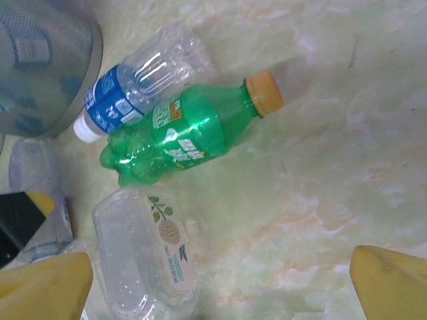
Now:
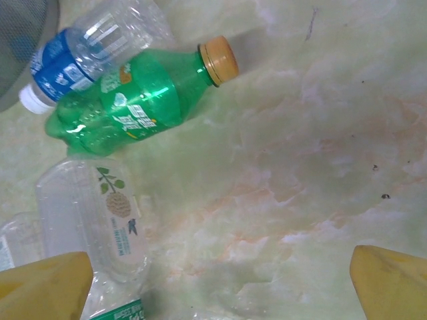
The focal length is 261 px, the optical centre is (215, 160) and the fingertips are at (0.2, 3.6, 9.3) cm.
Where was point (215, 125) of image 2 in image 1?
[259, 152]
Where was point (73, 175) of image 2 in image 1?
[128, 204]
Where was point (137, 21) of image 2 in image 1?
[182, 57]
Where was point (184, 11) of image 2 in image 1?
[222, 40]
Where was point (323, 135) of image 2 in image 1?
[372, 163]
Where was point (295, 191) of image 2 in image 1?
[345, 220]
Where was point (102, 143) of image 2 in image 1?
[151, 172]
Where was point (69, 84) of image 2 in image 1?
[119, 117]
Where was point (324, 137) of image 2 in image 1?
[373, 166]
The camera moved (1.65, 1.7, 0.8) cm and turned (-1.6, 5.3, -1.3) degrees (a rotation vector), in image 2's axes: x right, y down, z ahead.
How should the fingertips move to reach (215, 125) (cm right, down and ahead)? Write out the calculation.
In image 1: (259, 152)
Lens distortion: small
With the camera's turn undone = (259, 152) rotated by (1.6, -5.3, 1.3) degrees = (235, 146)
Shift in y = 146 − 125 = 21 px
Pixels from centre = 146 − 160 = -14 px
Depth = (focal length × move down − pixels from centre × move ahead) ÷ shift = (261 × 1.7 − (-14) × 0.8) ÷ 21 = (443.7 − (-11.2)) ÷ 21 = 454.9 ÷ 21 = 21.7 cm
Right of the camera = (x − centre x) × depth ÷ focal length = (215 − 215) × 21.7 ÷ 261 = 0.0 cm
Down from the camera = (y − centre y) × depth ÷ focal length = (125 − 160) × 21.7 ÷ 261 = -2.9 cm
Offset = (right, down, depth) − fingertips = (0.0, -2.9, 21.7) − (0.2, 3.6, 9.3) = (-0.2, -6.5, 12.4) cm
Would the fingertips close on that exact spot? no
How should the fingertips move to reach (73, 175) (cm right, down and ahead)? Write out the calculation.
In image 1: (128, 204)
Lens distortion: small
With the camera's turn undone = (128, 204) rotated by (1.6, -5.3, 1.3) degrees = (100, 196)
Shift in x = 100 − 73 = 27 px
Pixels from centre = 100 − 215 = -115 px
Depth = (focal length × move right − pixels from centre × move ahead) ÷ shift = (261 × 1.65 − (-115) × 0.8) ÷ 27 = (430.65 − (-92)) ÷ 27 = 522.65 ÷ 27 = 19.4 cm
Right of the camera = (x − centre x) × depth ÷ focal length = (73 − 215) × 19.4 ÷ 261 = -10.6 cm
Down from the camera = (y − centre y) × depth ÷ focal length = (175 − 160) × 19.4 ÷ 261 = 1.1 cm
Offset = (right, down, depth) − fingertips = (-10.6, 1.1, 19.4) − (0.2, 3.6, 9.3) = (-10.8, -2.5, 10.1) cm
Would the fingertips close on that exact spot? no
